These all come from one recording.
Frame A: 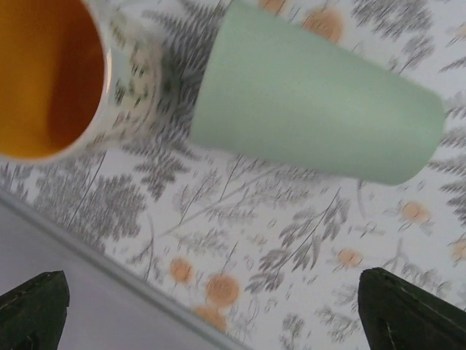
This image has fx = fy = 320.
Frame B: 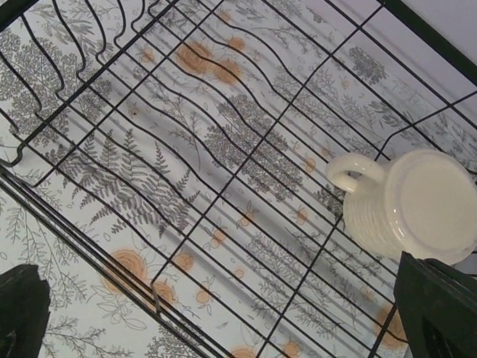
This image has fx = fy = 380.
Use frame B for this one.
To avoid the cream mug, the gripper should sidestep left.
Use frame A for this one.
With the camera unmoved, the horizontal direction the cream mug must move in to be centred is right.
